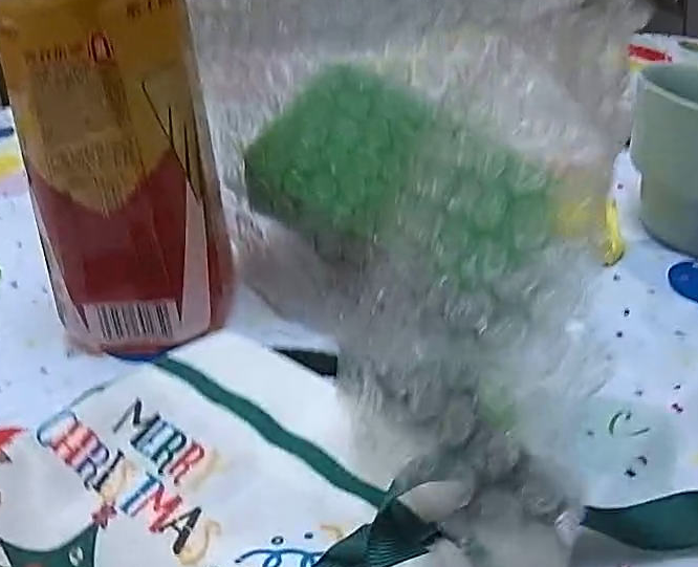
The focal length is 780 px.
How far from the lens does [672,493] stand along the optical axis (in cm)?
21.9

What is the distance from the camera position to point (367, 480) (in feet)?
0.60

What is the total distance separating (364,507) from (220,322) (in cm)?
13.5

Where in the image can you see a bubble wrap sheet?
(426,169)

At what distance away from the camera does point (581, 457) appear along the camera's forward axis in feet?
0.77

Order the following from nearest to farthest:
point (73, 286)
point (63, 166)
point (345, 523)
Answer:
point (345, 523)
point (63, 166)
point (73, 286)

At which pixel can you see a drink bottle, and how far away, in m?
(108, 137), 0.245 m

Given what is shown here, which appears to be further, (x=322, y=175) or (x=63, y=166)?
(x=322, y=175)

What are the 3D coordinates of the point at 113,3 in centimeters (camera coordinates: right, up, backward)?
(-6.9, 9.0, -22.9)

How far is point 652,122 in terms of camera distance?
32.5cm

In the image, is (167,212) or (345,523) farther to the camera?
(167,212)

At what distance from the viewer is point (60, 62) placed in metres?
0.23

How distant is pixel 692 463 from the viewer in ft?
0.76

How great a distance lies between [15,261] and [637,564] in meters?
0.31

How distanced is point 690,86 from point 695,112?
7.1 centimetres

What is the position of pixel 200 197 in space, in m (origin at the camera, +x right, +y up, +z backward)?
(-0.051, 0.031, -0.274)

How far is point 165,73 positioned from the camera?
9.79 inches

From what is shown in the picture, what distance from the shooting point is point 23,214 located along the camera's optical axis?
0.41 m

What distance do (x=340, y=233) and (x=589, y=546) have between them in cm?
13.5
